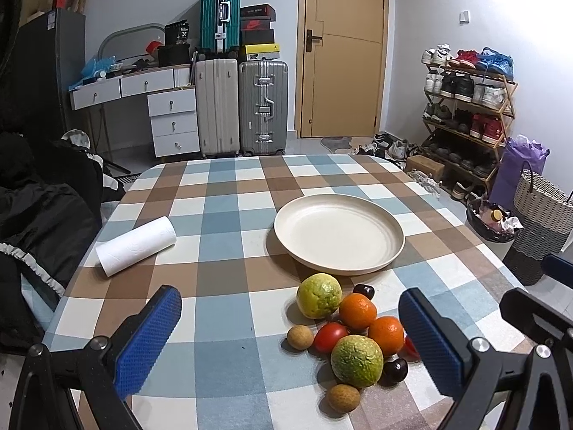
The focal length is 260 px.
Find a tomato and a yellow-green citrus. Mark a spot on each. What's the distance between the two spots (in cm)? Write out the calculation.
Tomato: pixel (330, 336), depth: about 22.7 cm
Yellow-green citrus: pixel (319, 295), depth: about 25.3 cm
Offset in the image plane: about 3.7 cm
Depth offset = 25.3 - 22.7 = 2.6 cm
Distance = sqrt(offset in the image plane^2 + depth offset^2) = sqrt(3.7^2 + 2.6^2) = 4.5 cm
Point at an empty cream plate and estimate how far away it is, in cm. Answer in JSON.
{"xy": [338, 237], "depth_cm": 39.8}
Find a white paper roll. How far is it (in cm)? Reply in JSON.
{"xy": [135, 244], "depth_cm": 31.6}
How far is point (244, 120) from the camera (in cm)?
177.9
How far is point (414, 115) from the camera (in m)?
2.118
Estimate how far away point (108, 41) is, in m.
1.457
